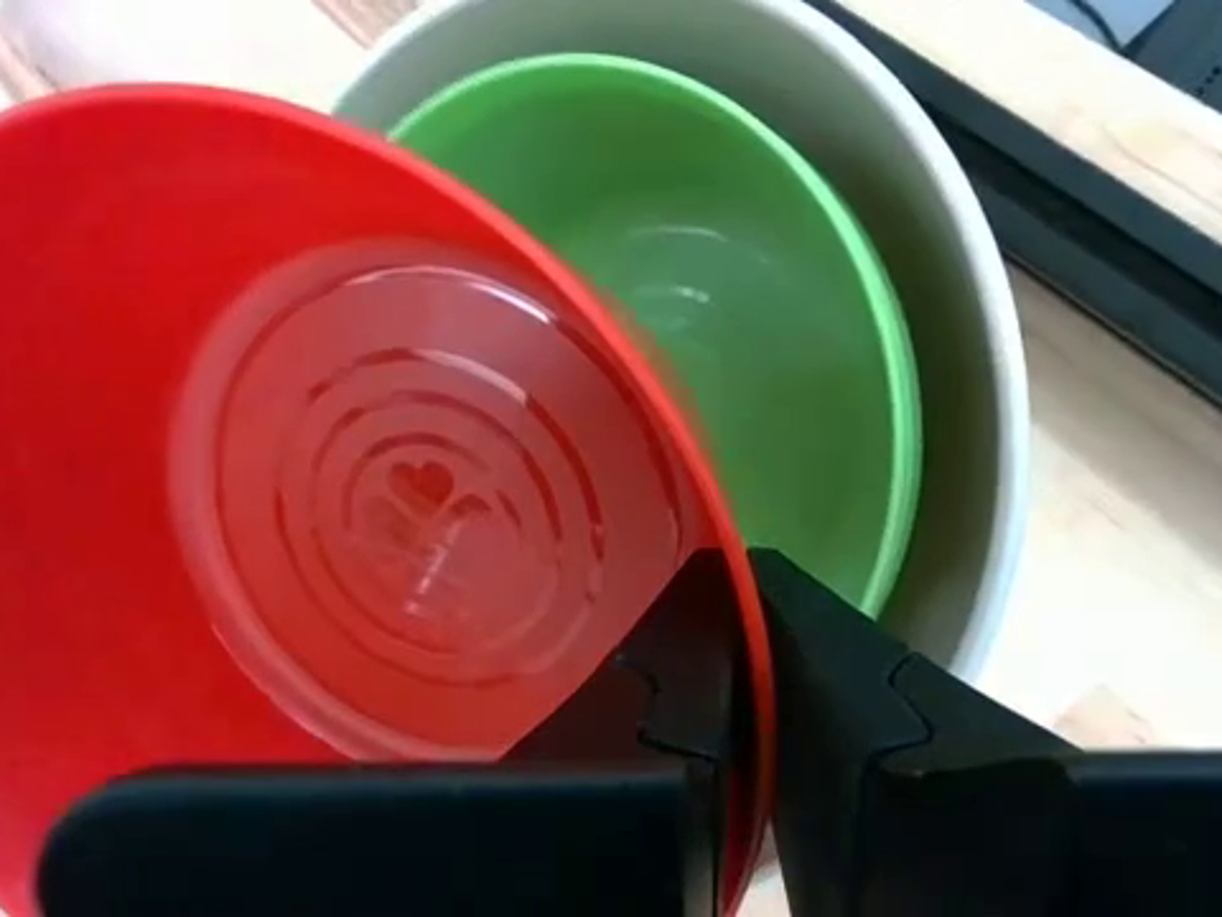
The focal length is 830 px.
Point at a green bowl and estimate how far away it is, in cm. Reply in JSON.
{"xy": [612, 151], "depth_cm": 14.3}
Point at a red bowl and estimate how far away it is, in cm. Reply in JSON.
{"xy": [296, 497], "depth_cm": 13.8}
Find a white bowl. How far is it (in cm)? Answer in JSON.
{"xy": [765, 49], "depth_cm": 11.6}
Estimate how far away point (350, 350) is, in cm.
12.9
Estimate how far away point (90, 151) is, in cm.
10.3
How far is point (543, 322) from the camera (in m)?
0.122
